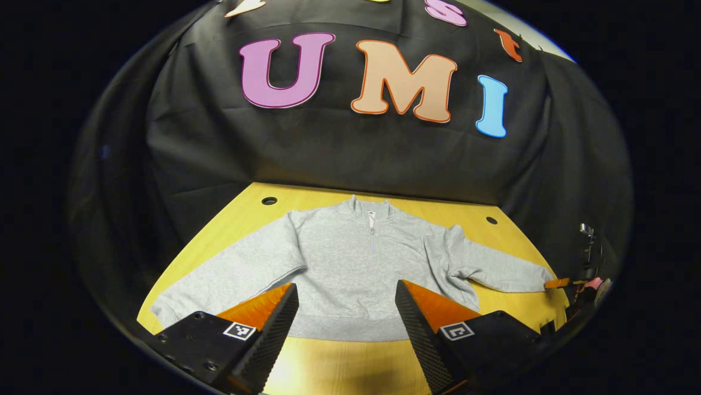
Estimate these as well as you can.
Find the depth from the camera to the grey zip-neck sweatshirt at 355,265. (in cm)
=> Roughly 39.5 cm from the viewpoint.
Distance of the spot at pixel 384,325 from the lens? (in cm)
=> It's 25.5 cm away.
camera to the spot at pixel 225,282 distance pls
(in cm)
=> Approximately 28.8 cm.
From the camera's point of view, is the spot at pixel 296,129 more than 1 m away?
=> Nope
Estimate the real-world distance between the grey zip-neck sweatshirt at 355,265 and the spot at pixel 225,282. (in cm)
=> Just about 28.2 cm.
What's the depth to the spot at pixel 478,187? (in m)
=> Roughly 0.661 m.
